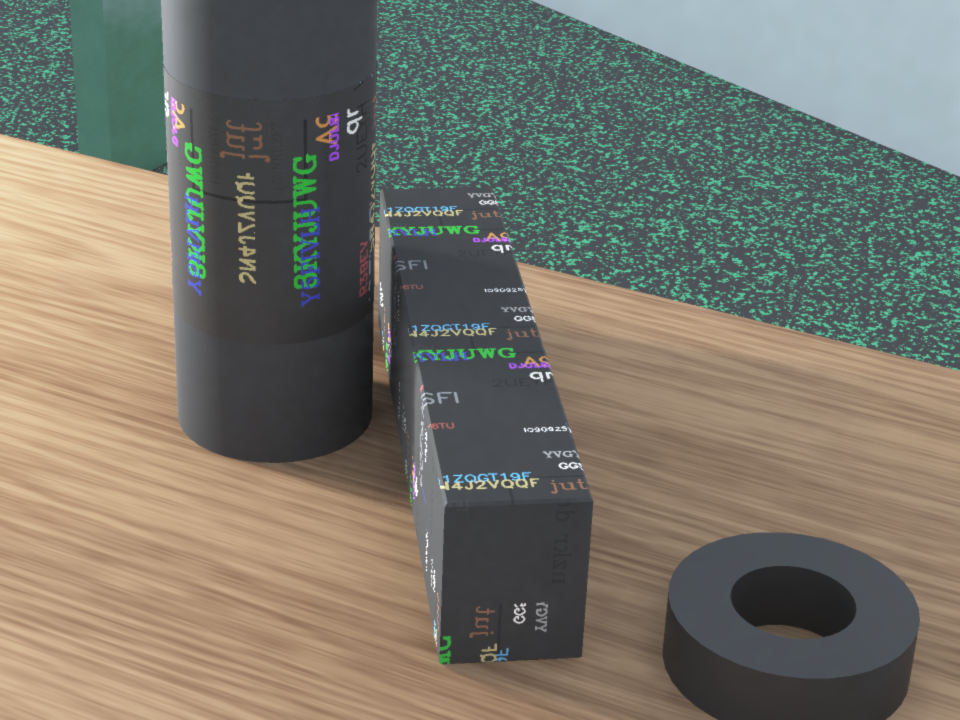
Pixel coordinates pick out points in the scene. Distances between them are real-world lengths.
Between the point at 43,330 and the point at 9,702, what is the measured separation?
0.644 ft

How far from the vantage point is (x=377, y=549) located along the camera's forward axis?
1.874 ft

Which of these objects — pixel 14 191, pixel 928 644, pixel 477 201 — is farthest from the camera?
pixel 14 191

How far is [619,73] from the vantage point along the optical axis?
4496 millimetres

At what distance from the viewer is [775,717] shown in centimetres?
50.2

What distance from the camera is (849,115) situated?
423.6cm

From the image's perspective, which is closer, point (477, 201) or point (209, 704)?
point (209, 704)

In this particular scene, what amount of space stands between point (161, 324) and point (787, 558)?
0.800 ft

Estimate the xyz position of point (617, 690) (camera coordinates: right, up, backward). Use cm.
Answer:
(3.5, -8.4, -51.9)

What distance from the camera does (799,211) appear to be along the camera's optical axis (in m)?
3.89

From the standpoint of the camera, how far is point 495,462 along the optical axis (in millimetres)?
520

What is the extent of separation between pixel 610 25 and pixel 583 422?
4163 mm

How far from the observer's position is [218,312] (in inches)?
23.16

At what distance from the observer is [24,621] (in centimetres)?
53.6

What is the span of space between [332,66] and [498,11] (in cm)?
433.5

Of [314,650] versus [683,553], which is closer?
[314,650]

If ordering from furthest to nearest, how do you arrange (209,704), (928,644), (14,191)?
(14,191), (928,644), (209,704)

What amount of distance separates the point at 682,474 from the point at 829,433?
0.180 feet

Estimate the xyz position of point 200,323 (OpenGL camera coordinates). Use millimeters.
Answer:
(-81, 11, -594)

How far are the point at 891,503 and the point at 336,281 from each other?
0.17 m

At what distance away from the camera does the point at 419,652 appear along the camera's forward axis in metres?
0.53

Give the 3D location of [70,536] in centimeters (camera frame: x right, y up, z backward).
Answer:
(-11.4, -4.9, -57.1)
